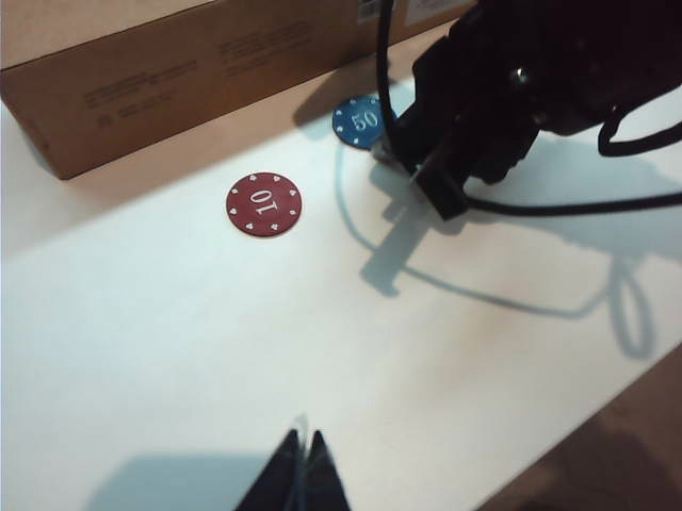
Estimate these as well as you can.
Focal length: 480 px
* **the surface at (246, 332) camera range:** 22.1 centimeters.
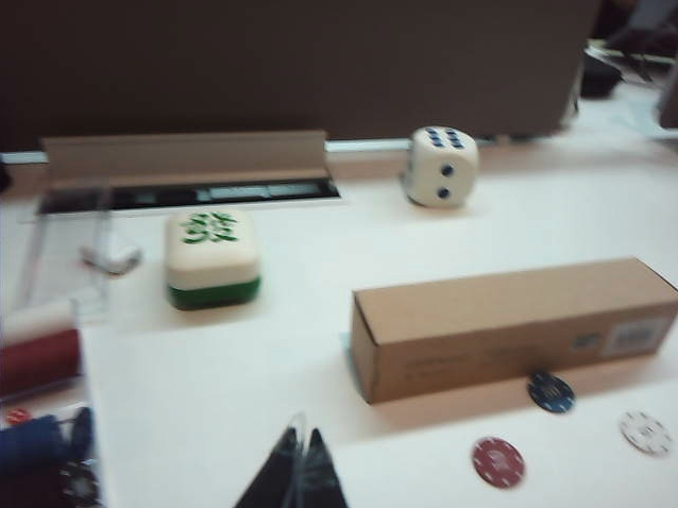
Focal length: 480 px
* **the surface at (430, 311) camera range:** 38.8 centimeters.
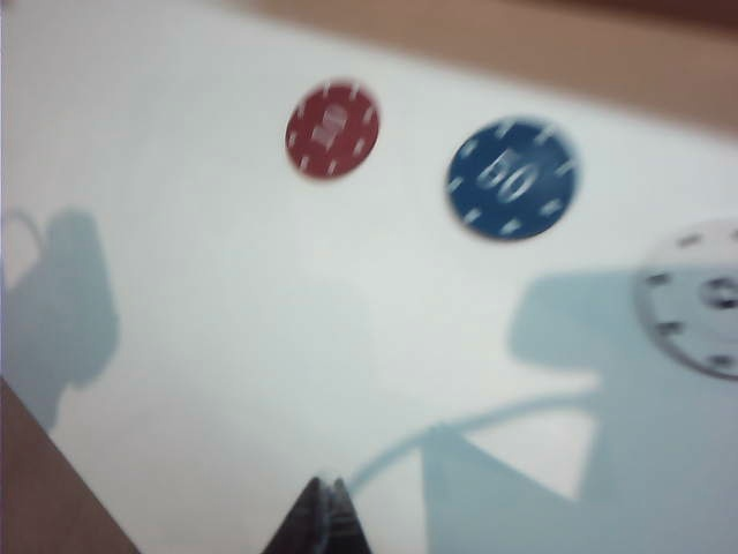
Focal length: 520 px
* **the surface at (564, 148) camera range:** 15.4 centimeters.
